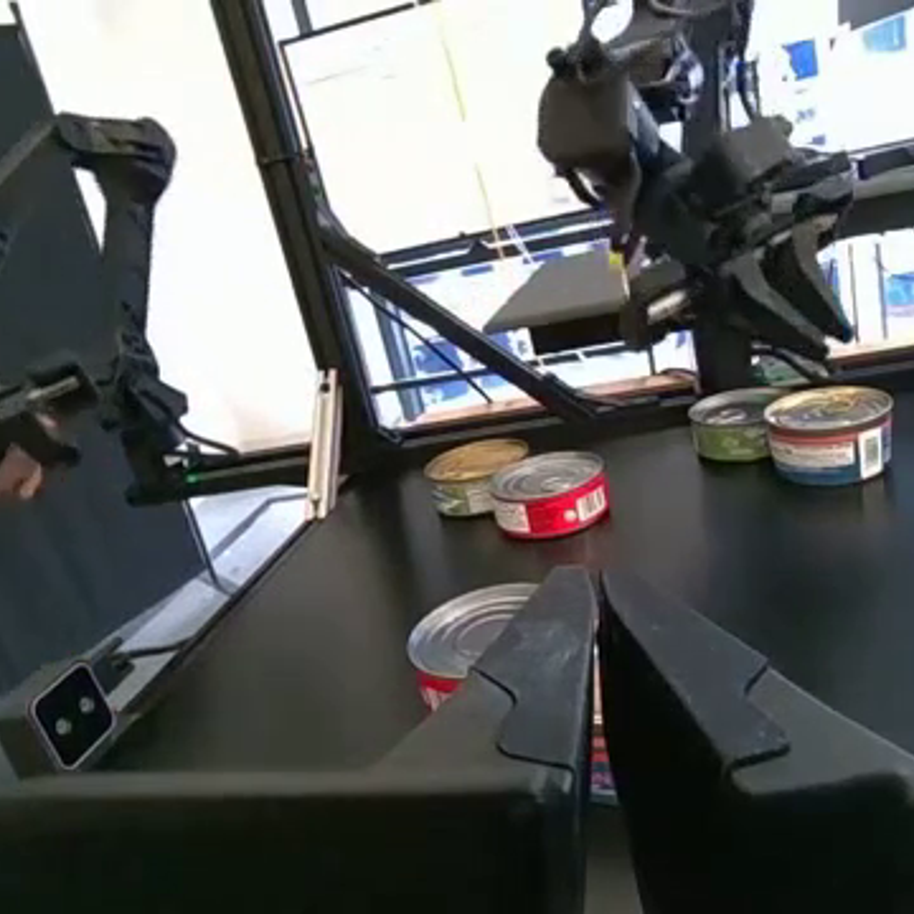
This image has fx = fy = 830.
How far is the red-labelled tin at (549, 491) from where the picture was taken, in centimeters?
56.5

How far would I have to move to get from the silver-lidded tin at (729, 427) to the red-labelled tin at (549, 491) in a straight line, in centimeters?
15.2

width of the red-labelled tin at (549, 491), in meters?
0.077

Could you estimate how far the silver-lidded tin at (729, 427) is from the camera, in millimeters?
618

